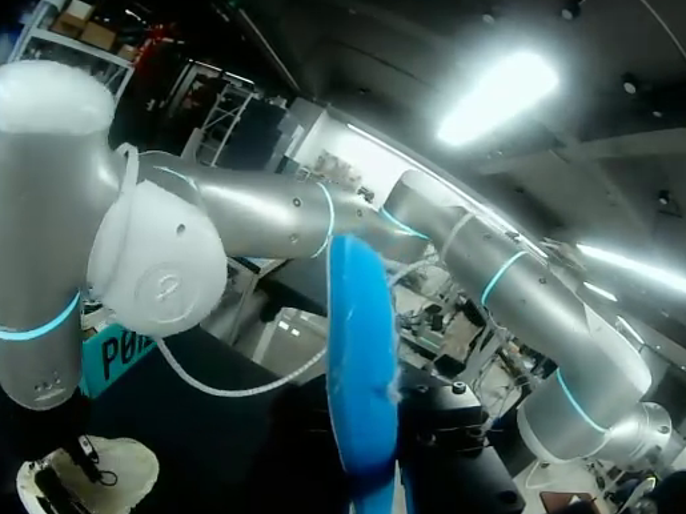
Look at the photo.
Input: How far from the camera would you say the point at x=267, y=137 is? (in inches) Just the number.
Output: 62.4
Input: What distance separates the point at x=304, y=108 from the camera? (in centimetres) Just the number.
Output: 359.2
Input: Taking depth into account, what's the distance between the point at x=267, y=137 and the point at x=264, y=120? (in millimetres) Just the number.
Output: 125
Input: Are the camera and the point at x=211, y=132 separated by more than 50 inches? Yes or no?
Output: Yes
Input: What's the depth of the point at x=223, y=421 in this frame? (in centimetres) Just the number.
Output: 56.0
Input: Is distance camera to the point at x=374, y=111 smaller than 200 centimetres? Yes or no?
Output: No
